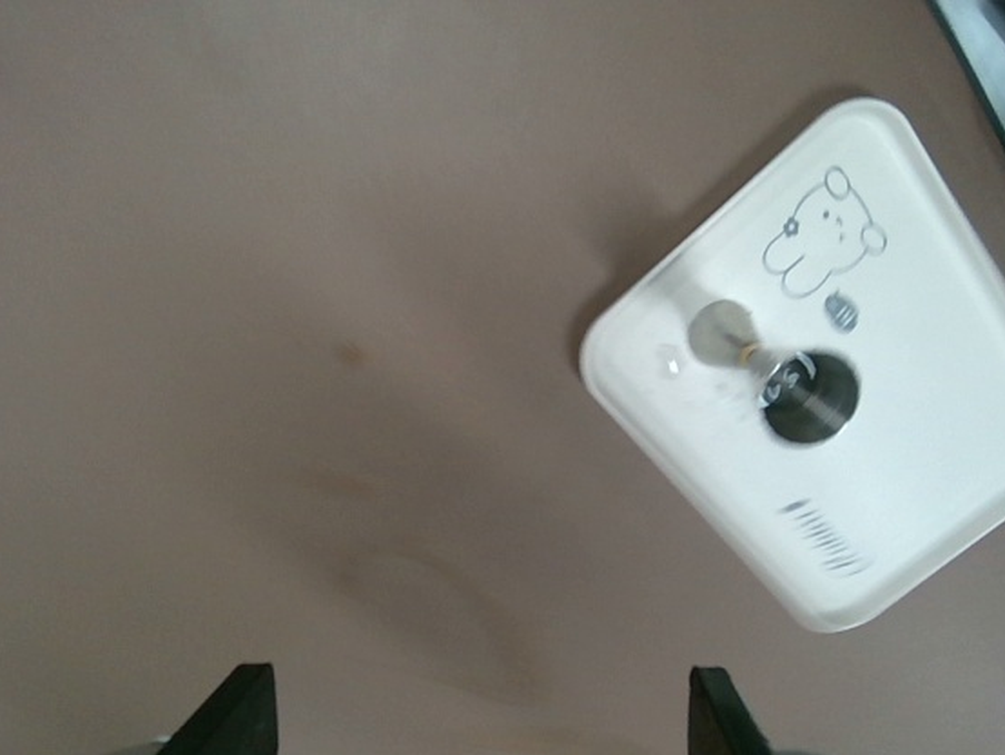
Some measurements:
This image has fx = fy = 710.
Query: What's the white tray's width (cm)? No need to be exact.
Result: 23 centimetres.
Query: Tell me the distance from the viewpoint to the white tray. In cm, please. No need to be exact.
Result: 48 centimetres.
